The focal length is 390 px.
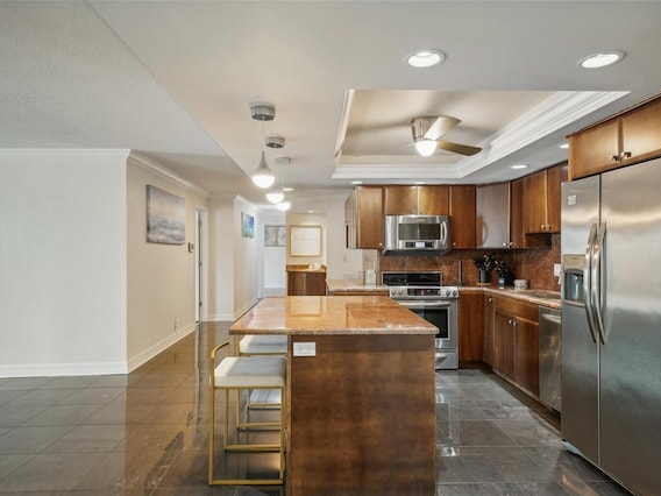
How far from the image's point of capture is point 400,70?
1808mm

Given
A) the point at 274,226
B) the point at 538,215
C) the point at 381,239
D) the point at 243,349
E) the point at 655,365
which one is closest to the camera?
the point at 655,365

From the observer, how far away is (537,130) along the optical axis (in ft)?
9.36

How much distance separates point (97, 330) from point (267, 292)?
7333 millimetres

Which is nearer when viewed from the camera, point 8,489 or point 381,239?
point 8,489

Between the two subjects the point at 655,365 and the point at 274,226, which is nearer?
the point at 655,365

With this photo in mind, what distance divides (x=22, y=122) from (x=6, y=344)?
7.56ft

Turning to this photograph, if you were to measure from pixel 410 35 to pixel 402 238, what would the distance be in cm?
333

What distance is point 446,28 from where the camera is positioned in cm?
146

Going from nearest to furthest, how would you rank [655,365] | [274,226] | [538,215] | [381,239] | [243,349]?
[655,365], [243,349], [538,215], [381,239], [274,226]

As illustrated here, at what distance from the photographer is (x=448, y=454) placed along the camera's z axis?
249 centimetres

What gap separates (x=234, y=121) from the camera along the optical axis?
2602 millimetres

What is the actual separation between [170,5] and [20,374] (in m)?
4.29

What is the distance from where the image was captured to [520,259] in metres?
4.69

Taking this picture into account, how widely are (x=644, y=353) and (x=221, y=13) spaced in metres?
2.47

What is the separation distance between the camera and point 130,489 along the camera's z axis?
6.97 ft

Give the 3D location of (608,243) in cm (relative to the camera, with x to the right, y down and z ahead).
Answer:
(158, -2, 219)

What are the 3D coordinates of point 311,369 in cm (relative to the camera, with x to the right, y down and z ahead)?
(-10, 65, 206)

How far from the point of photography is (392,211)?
15.8 ft

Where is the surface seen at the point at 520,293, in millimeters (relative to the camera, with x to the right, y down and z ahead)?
(1872, 453, 3798)

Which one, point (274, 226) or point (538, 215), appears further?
point (274, 226)

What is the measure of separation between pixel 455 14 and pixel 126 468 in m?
2.88

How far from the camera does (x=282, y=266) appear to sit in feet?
38.1
